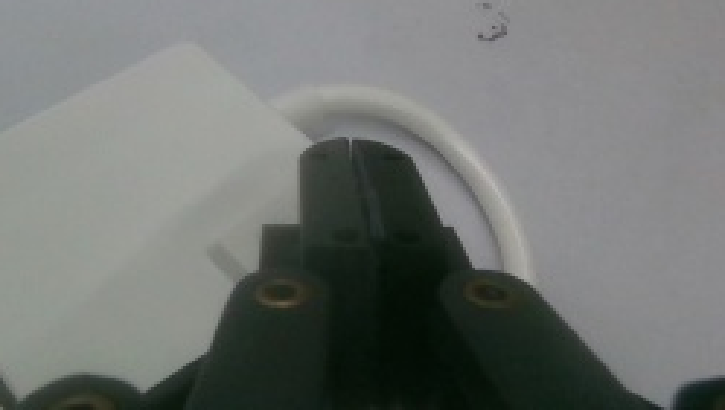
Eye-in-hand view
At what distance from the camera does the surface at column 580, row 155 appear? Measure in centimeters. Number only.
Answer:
17.9
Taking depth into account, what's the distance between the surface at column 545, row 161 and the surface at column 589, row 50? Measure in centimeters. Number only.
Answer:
5.3
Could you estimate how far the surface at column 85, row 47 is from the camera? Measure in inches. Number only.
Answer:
6.2
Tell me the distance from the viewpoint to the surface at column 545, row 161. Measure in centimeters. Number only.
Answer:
17.5
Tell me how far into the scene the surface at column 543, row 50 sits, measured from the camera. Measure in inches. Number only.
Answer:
7.9
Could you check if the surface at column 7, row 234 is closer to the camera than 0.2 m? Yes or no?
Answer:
yes
